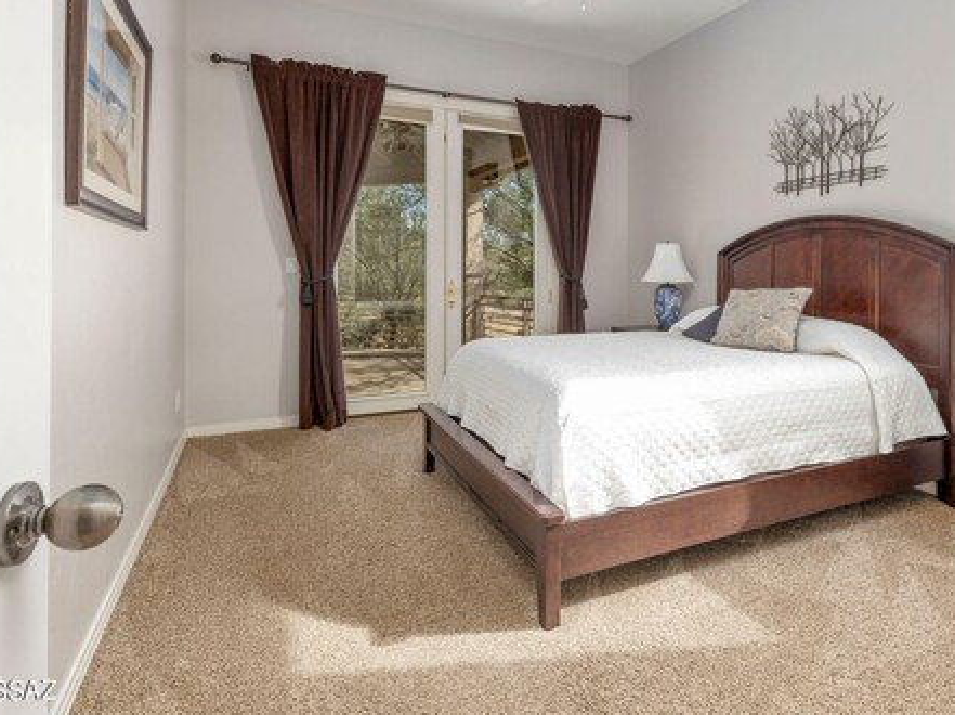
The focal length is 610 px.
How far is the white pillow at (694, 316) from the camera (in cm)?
389.5
